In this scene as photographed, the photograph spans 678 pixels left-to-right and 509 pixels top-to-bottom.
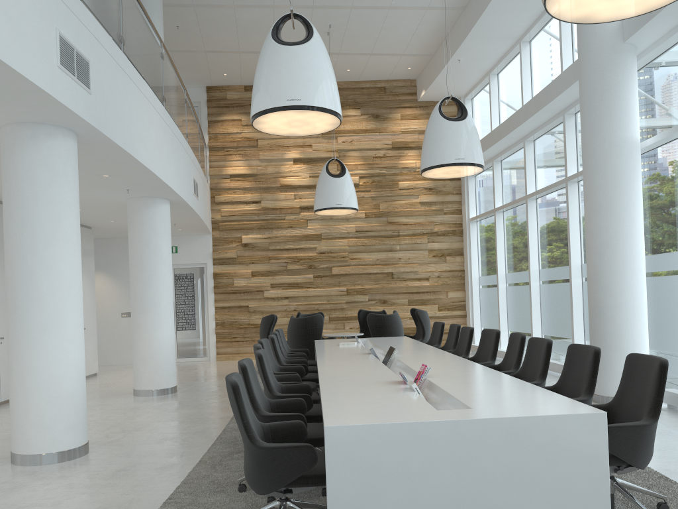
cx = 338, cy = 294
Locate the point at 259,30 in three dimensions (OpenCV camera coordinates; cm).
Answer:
(-155, -517, 1147)

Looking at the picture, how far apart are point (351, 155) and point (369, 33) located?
3.17 metres

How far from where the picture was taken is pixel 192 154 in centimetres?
1063

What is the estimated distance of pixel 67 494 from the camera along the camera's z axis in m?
4.43

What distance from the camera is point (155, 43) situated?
8.08 meters

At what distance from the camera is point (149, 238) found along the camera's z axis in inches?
359

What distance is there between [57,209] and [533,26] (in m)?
8.79

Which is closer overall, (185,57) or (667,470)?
(667,470)

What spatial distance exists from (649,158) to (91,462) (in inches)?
288

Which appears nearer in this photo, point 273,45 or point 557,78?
point 273,45

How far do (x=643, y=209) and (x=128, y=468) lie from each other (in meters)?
6.84

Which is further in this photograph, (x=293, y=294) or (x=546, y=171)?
(x=293, y=294)

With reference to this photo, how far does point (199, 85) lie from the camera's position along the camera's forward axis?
46.8ft

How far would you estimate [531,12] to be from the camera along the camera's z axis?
10.0 meters

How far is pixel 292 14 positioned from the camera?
5.55 metres

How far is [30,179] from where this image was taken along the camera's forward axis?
531 cm

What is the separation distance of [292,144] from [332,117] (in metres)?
9.18

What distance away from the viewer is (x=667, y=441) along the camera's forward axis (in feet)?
17.4

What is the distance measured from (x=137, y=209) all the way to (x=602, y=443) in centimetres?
783

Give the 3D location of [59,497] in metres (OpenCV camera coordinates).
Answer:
(-2.08, 1.50, 4.37)

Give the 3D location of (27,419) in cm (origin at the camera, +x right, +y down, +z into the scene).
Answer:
(-281, 112, 529)

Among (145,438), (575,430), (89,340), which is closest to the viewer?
(575,430)

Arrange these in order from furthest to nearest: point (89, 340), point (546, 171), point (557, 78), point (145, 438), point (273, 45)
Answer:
point (89, 340) → point (546, 171) → point (557, 78) → point (145, 438) → point (273, 45)
